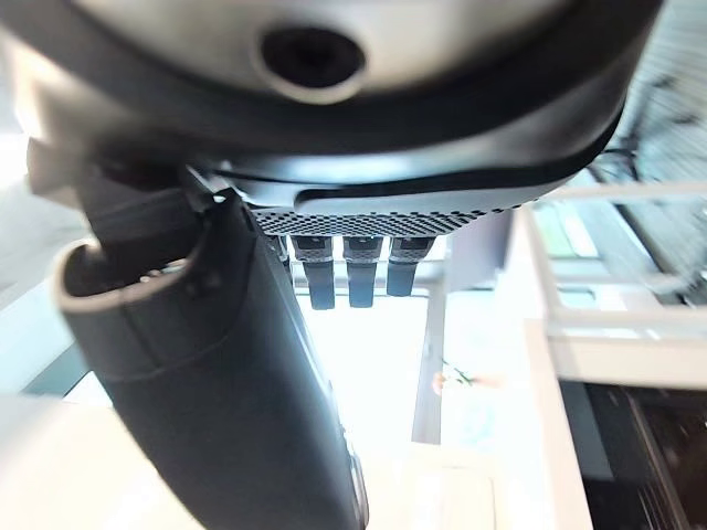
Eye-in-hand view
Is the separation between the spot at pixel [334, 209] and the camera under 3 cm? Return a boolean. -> False
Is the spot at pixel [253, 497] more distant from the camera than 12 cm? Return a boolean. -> False
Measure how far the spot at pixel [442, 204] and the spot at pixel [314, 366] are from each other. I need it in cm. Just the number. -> 4.6
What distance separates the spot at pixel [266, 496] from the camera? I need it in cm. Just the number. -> 7.0
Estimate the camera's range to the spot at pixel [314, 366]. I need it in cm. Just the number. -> 7.7
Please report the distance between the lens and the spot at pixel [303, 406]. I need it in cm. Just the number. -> 7.0
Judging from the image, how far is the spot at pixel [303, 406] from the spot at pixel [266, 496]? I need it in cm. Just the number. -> 2.1
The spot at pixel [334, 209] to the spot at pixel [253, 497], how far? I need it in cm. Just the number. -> 6.2
